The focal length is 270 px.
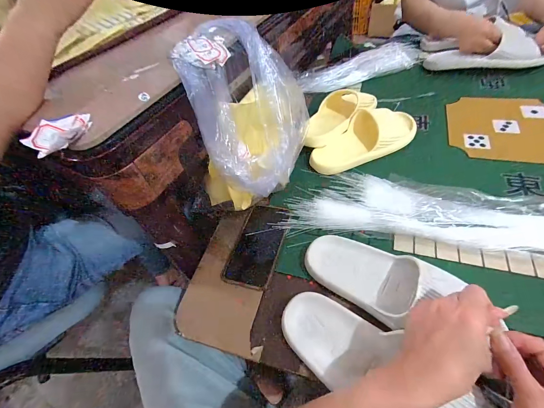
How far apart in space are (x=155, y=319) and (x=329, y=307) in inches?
12.06

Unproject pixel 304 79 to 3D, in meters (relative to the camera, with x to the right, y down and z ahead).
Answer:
(0.095, -0.363, 0.785)

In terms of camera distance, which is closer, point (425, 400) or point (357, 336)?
point (425, 400)

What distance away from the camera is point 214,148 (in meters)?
0.397

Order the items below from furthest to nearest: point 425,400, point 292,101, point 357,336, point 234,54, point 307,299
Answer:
point 292,101, point 234,54, point 307,299, point 357,336, point 425,400

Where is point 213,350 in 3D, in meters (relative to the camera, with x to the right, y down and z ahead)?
(-0.098, 0.247, 0.454)

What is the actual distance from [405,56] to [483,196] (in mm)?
543

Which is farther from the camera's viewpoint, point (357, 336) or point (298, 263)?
point (298, 263)

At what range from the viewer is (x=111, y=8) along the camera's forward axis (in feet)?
1.934

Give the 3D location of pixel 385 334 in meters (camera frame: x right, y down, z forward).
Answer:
(0.143, 0.165, 0.340)

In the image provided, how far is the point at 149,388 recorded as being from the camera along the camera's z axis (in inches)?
16.74

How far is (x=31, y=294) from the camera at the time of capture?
1.563 ft

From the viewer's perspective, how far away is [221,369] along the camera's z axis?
17.55 inches

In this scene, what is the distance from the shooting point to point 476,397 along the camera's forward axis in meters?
0.279

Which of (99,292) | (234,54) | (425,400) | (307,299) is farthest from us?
(99,292)

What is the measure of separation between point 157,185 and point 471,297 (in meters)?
0.402

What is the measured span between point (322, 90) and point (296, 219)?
480 mm

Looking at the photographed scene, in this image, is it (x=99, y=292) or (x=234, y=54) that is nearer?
(x=234, y=54)

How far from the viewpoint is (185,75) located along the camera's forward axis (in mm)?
369

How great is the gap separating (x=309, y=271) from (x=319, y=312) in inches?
2.74

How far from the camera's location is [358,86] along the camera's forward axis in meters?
0.796

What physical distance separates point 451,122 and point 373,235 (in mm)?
376

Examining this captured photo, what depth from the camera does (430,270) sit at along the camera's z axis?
354 mm
